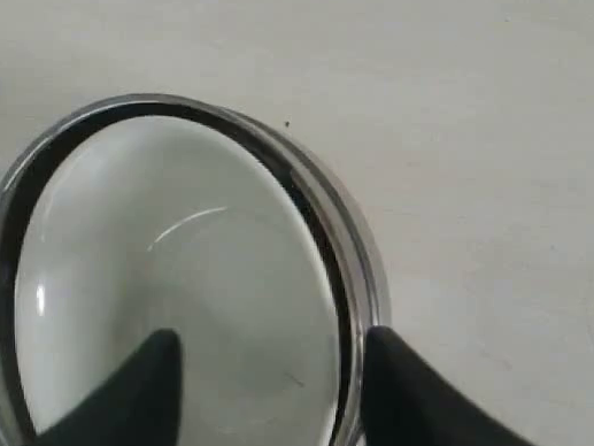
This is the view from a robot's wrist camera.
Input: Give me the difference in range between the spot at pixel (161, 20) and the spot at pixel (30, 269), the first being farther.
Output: 6.6 centimetres
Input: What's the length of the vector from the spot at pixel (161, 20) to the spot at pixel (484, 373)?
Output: 20.6 centimetres
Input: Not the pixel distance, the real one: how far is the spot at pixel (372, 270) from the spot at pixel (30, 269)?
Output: 12.7 centimetres
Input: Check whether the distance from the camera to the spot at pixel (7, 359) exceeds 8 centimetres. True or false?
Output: true
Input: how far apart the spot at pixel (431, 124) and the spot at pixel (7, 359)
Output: 17.7 centimetres
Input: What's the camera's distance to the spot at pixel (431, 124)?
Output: 21.8 centimetres
